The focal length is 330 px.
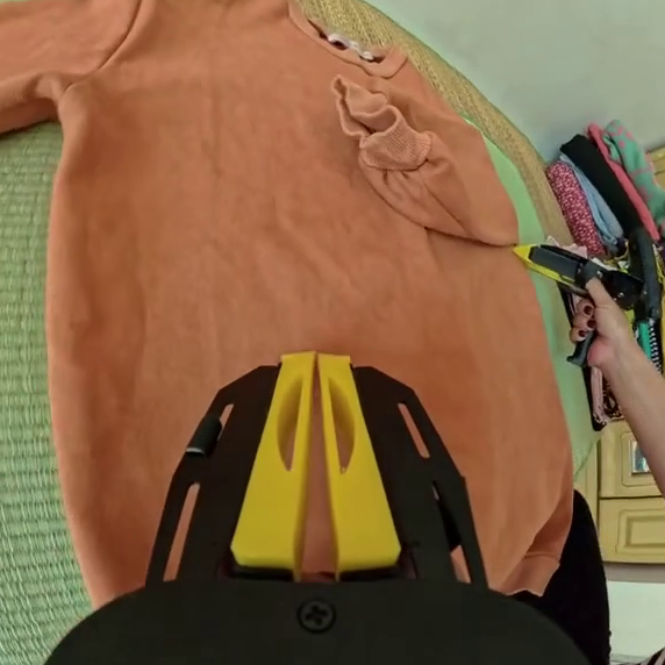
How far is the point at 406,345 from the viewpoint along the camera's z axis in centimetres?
37.9

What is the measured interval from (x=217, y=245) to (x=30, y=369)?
0.602 feet

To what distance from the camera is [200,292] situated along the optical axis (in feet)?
0.848

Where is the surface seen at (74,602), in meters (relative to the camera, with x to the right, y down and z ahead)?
(-0.178, 0.180, 0.128)

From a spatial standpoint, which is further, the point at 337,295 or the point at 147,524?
the point at 337,295

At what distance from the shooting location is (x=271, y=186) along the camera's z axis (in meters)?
0.331

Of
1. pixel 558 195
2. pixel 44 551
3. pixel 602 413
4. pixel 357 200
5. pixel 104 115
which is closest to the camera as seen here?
pixel 44 551

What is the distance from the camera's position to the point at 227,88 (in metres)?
0.334

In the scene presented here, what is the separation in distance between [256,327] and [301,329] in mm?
45

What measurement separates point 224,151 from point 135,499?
0.333 m

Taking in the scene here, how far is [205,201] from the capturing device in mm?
282

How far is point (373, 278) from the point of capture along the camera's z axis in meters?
0.379

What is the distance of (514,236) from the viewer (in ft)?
2.029

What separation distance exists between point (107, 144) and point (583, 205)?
177.1 centimetres

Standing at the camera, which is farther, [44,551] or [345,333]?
[345,333]

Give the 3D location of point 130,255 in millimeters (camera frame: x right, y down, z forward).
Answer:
(-161, -66, 231)

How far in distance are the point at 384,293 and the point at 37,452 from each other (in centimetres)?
36.6

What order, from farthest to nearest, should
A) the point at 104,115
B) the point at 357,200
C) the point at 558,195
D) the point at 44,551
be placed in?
the point at 558,195
the point at 357,200
the point at 104,115
the point at 44,551

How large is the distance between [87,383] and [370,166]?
419 millimetres

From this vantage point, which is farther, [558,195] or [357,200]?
[558,195]

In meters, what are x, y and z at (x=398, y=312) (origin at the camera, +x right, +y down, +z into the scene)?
(0.078, -0.025, 0.388)

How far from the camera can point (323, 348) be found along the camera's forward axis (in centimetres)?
31.4

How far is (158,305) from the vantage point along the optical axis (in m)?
0.235
